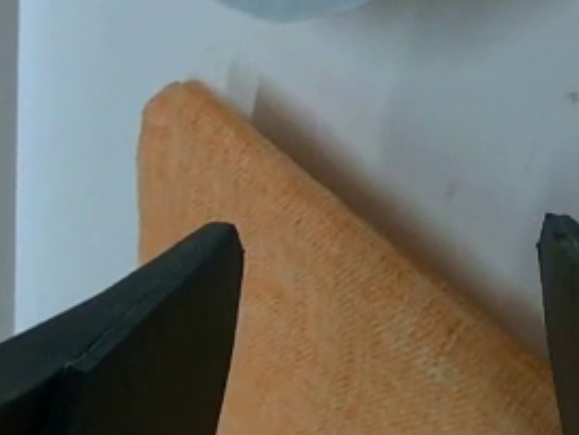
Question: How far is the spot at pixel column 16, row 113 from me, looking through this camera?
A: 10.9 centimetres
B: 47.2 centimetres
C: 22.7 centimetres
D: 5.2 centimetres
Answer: B: 47.2 centimetres

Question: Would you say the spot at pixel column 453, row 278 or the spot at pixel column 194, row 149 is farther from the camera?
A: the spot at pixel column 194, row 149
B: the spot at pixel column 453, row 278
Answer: A: the spot at pixel column 194, row 149

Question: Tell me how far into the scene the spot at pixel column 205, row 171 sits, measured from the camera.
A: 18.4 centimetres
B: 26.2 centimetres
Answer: B: 26.2 centimetres

